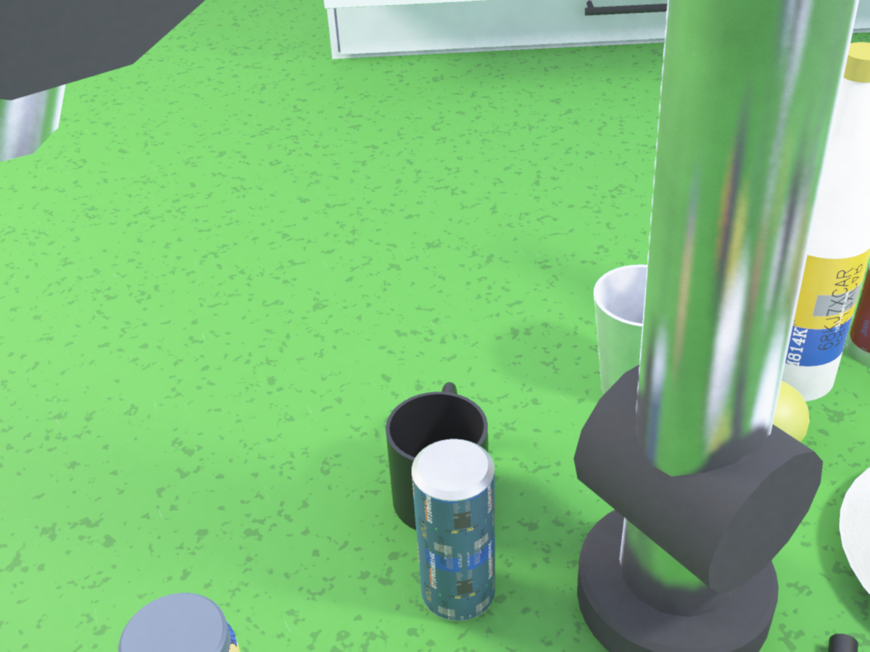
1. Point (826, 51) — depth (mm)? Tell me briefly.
The camera is 414 mm from point (826, 51).
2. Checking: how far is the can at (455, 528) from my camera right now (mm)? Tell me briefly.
I'd estimate 639 mm.
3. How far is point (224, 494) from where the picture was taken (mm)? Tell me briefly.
It's 808 mm away.
